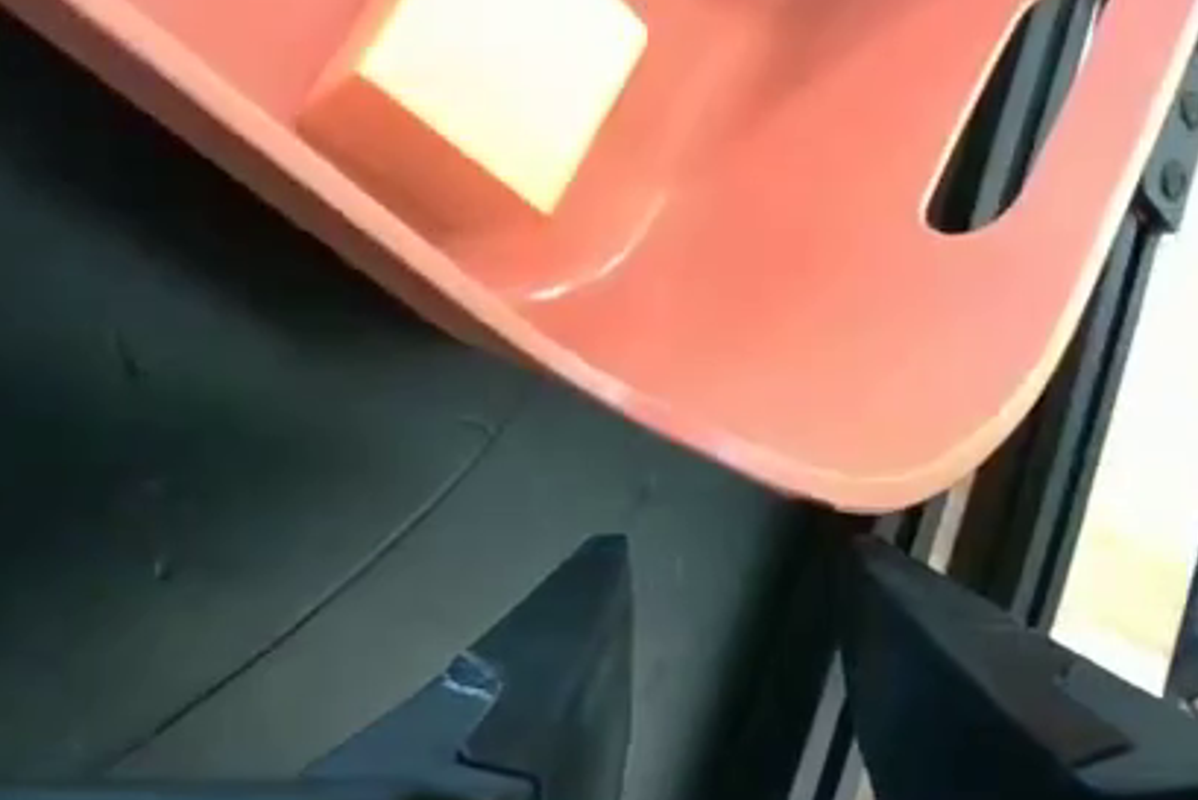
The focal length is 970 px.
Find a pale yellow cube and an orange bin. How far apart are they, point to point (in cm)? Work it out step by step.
Pale yellow cube: pixel (502, 54), depth ≈ 11.9 cm
Orange bin: pixel (789, 253), depth ≈ 14.9 cm
Offset across the image ≈ 4.4 cm
Depth offset = 14.9 − 11.9 = 3.0 cm
Straight-line distance = √(offset across the image² + depth offset²) = √(4.4² + 3.0²) = 5.3 cm
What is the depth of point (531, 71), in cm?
12.2
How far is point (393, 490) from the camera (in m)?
0.146
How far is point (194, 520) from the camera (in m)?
0.130
